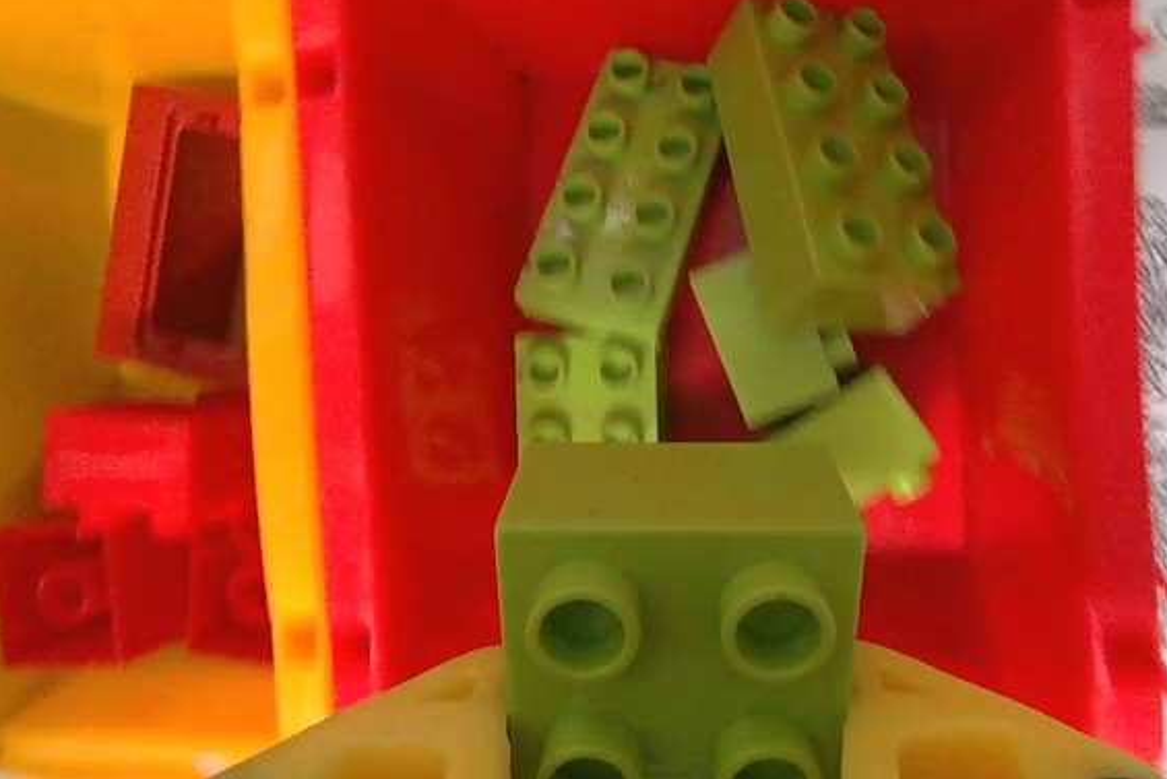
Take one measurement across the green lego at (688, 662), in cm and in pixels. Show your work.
Actual size ≈ 2.9 cm
Opposite edges: (509, 662), (849, 662)
Apparent size = 849 - 509 = 340 px
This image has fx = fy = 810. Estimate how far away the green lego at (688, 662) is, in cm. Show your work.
Distance = focal length · actual size / apparent size = 810 · 2.9 / 340 = 6.9 cm
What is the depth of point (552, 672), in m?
0.07
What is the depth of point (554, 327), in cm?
18.0
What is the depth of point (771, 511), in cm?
6.7
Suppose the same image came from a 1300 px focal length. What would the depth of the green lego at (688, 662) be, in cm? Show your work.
Distance = focal length · actual size / apparent size = 1300 · 2.9 / 340 = 11.1 cm
